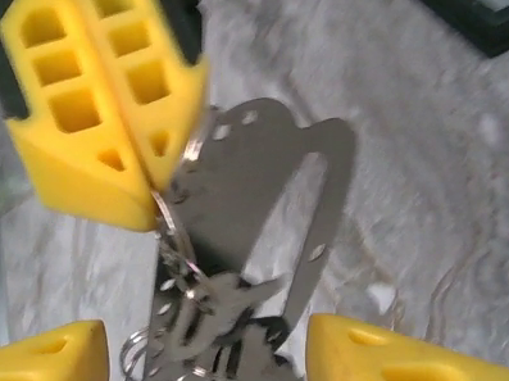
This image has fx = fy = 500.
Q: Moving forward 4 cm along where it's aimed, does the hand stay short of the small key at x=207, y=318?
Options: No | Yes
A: No
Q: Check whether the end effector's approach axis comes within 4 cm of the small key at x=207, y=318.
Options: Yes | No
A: Yes
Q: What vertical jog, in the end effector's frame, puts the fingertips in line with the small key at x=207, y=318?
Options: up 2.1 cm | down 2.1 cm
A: down 2.1 cm
